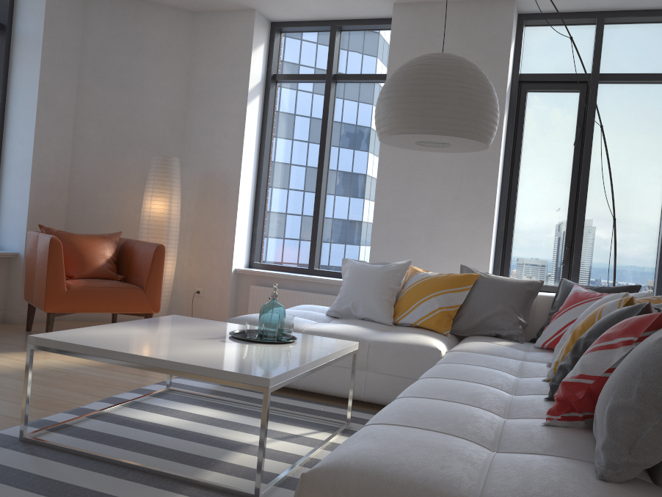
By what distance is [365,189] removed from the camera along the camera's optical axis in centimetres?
610

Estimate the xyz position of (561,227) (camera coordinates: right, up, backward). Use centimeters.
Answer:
(194, 18, -553)

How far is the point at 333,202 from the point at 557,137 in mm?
2055

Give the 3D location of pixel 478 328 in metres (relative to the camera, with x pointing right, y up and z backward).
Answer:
(0.93, -0.50, -4.13)

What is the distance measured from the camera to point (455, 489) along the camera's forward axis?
1465 mm

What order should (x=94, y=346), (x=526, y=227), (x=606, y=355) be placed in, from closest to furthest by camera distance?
(x=606, y=355) < (x=94, y=346) < (x=526, y=227)

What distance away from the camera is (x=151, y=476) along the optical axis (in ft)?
7.88

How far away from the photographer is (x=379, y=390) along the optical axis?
365cm

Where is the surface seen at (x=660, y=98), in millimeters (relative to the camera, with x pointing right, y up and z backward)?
(2650, 1203, -5305)

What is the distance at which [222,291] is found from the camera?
6.04 meters

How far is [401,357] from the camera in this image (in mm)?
3609

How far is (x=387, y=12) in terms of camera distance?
19.0ft

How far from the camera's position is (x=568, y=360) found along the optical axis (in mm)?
2463

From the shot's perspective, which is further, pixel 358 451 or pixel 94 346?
pixel 94 346

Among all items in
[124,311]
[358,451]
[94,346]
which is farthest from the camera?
[124,311]

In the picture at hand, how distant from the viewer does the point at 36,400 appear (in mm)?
3260

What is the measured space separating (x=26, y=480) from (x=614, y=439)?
1.90m

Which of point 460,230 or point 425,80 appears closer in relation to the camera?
point 425,80

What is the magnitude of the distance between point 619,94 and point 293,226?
3.07m

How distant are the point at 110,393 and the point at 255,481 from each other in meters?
1.42

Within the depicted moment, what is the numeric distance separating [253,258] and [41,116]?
2.26 metres

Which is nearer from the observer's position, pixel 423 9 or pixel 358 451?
pixel 358 451

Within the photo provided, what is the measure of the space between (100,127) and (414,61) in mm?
3759
